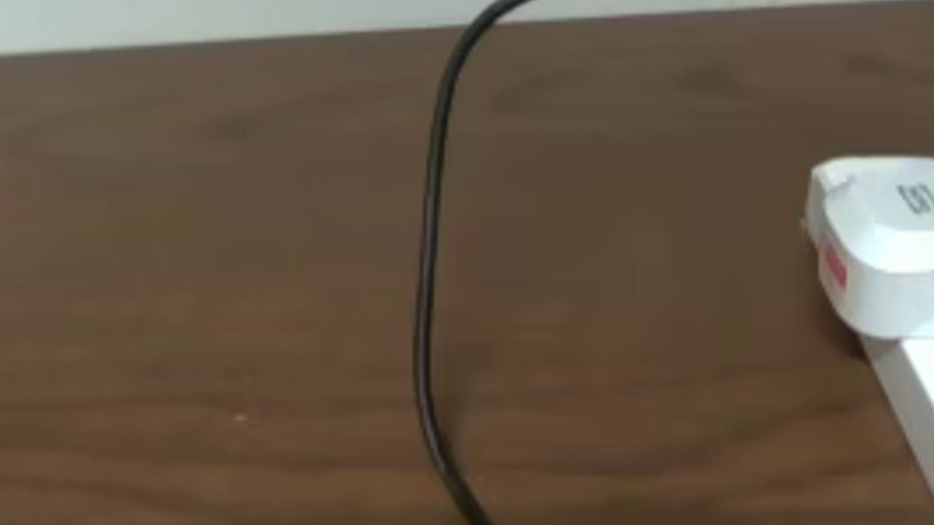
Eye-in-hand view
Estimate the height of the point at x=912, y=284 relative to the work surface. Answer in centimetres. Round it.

4 cm

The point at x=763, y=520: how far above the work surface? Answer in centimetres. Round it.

0 cm

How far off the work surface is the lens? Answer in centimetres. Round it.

24 cm

